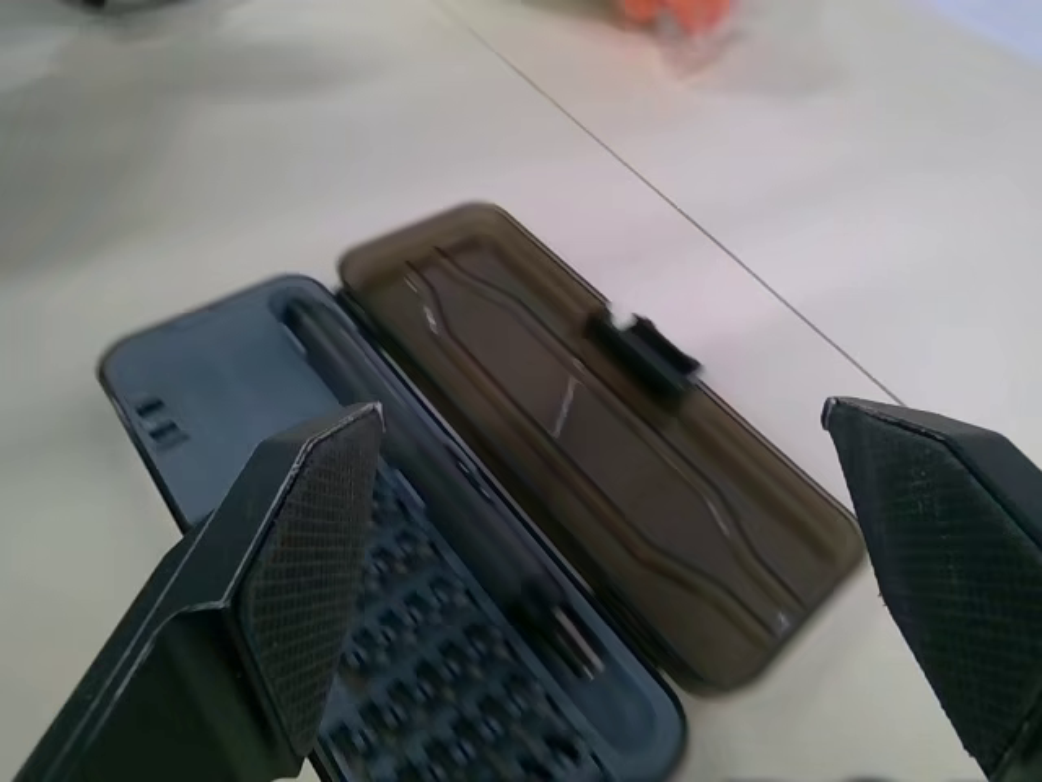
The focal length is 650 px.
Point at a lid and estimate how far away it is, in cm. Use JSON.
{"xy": [710, 546], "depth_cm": 21.2}
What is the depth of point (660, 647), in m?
0.188
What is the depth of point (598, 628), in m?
0.185
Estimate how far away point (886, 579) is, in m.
0.086
